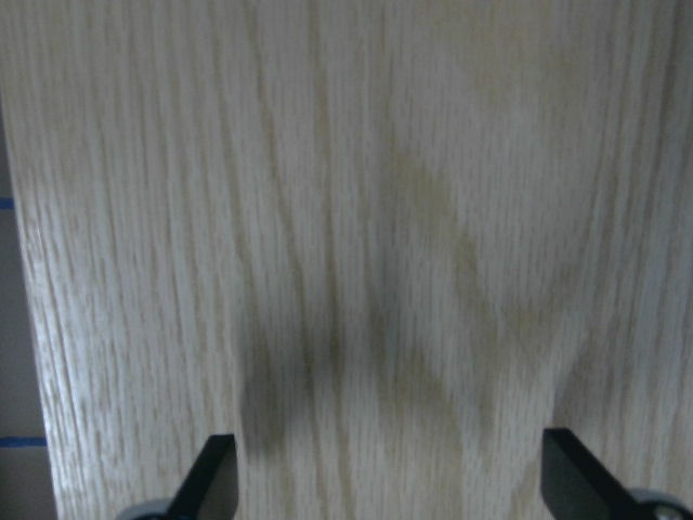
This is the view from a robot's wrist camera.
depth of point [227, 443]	5.5 in
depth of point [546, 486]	5.6 in
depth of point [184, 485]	4.6 in
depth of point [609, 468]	6.8 in
